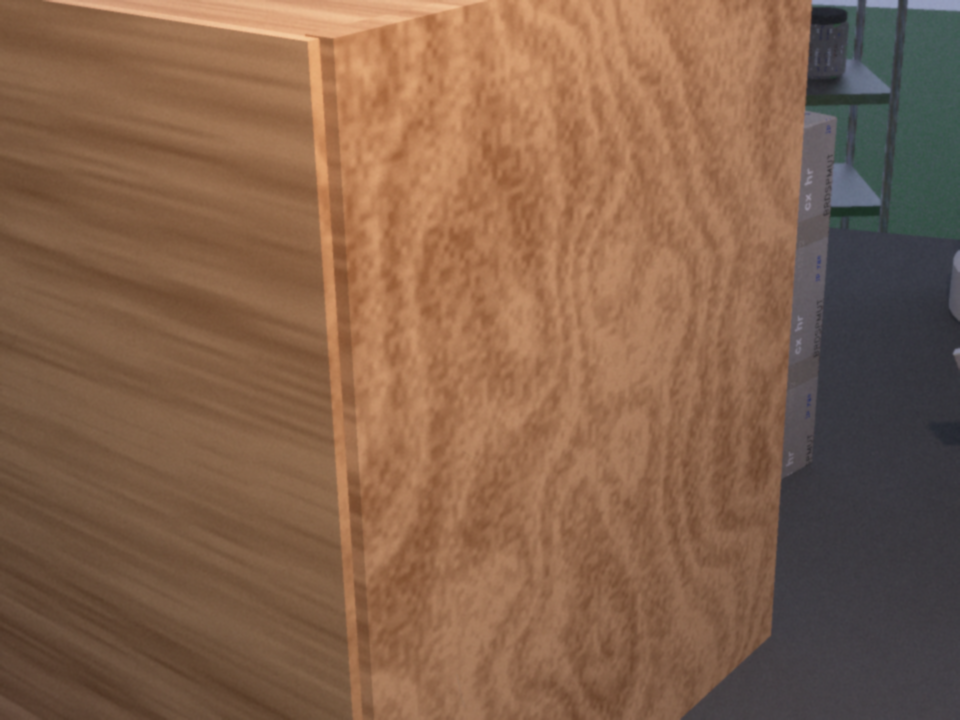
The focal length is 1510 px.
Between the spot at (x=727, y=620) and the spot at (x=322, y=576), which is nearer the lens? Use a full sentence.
Weighing the spot at (x=322, y=576) against the spot at (x=727, y=620) for camera distance, the nearer is the spot at (x=322, y=576).
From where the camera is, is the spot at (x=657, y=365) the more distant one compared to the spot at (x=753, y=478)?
nope
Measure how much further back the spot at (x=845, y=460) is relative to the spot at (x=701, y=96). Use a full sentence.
Measured from the camera, the spot at (x=845, y=460) sits behind the spot at (x=701, y=96) by 0.271 m.
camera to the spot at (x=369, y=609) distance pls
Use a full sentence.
Seen from the camera, the spot at (x=369, y=609) lies at a depth of 0.381 m.
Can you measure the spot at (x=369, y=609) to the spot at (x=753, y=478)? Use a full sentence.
Measured in 3D, the distance from the spot at (x=369, y=609) to the spot at (x=753, y=478) is 0.205 m.
